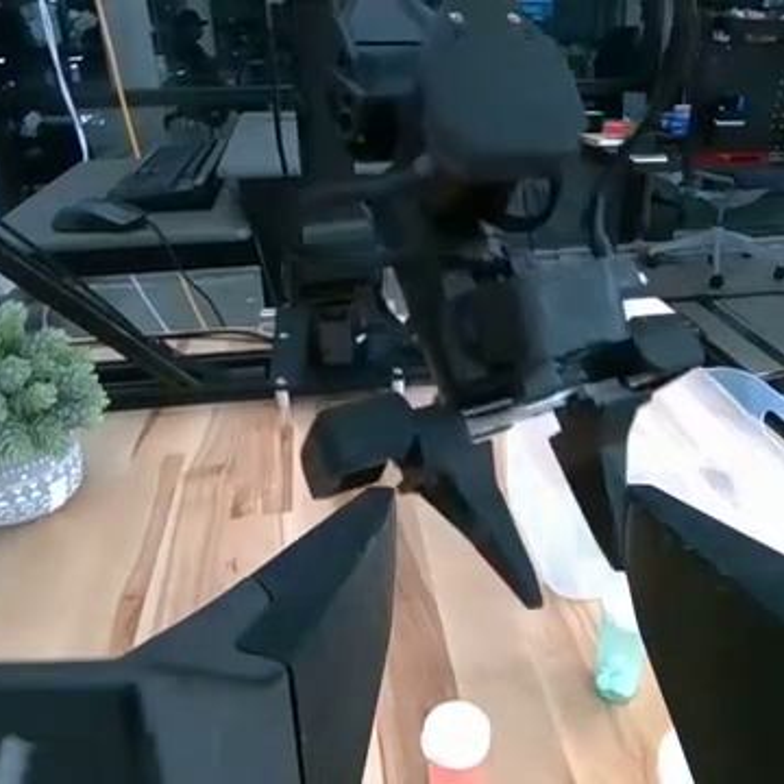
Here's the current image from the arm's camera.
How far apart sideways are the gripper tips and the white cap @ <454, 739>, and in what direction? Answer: Left by 0.5 inches.
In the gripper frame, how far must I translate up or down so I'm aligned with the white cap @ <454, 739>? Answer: Down by 6.1 inches.
